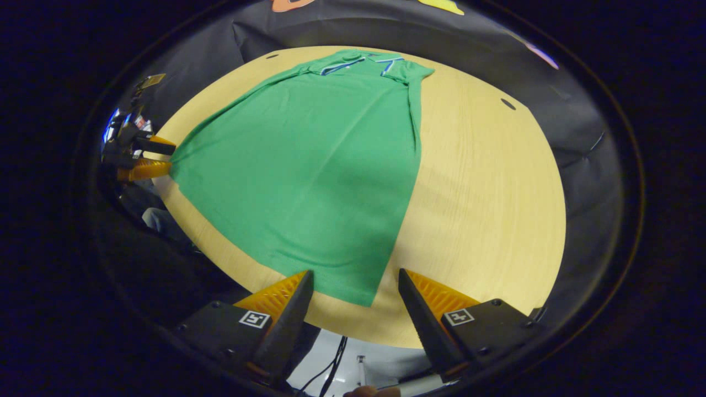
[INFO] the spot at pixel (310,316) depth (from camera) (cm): 13.2
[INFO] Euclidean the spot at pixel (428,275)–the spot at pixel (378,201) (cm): 9.3
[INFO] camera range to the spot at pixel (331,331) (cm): 12.5
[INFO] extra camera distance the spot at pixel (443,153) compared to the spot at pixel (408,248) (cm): 3.8
